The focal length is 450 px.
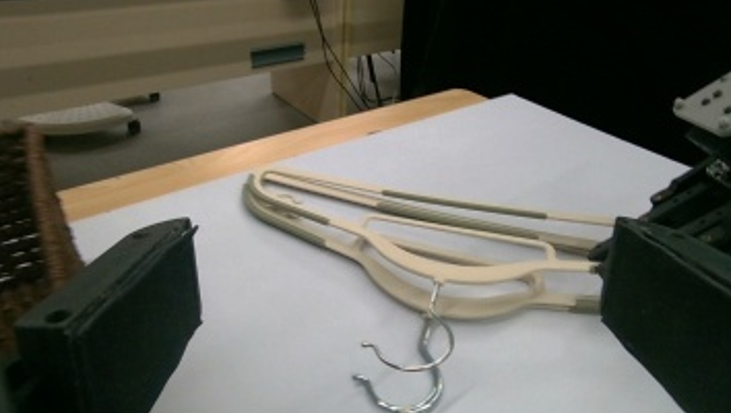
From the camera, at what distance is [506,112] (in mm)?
653

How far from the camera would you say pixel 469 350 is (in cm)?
30.8

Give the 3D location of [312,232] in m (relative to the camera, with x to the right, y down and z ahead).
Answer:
(-0.046, 0.023, 0.391)

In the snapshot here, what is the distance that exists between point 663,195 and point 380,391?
248 mm

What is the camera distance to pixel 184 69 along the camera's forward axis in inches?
55.74

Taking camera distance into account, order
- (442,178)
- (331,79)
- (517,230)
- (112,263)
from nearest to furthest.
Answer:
(112,263) → (517,230) → (442,178) → (331,79)

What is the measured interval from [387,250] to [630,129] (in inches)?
38.60

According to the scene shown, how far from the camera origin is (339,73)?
1768 millimetres

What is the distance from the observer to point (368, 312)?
0.330m

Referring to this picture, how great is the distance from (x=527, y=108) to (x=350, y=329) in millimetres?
494

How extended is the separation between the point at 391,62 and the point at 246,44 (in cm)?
79.2

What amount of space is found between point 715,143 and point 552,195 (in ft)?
0.637

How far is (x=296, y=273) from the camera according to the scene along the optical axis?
1.177 feet

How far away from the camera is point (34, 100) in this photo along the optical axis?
1206mm

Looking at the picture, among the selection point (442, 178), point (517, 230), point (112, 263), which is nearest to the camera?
point (112, 263)

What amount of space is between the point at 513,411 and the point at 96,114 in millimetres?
1855

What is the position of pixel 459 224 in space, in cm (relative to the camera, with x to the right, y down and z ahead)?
(8.7, 1.6, 42.2)

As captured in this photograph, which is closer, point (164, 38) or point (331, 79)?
point (164, 38)

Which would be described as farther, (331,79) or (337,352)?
(331,79)

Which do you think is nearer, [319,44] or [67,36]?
[67,36]

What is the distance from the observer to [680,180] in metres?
0.328

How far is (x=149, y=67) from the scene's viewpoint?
1.350m

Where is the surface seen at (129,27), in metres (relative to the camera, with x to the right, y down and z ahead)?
(-0.678, -0.512, 1.263)
